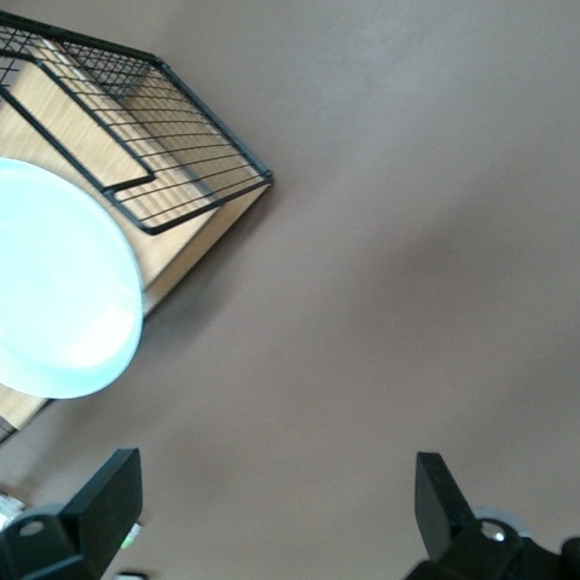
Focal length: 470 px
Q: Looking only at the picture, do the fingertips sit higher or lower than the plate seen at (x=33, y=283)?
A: In the picture, the fingertips appear lower than the plate seen at (x=33, y=283).
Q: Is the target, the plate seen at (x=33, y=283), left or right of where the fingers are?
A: To line up with the plate seen at (x=33, y=283), the gripper must shift left.
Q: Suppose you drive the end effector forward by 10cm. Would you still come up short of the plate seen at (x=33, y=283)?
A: yes
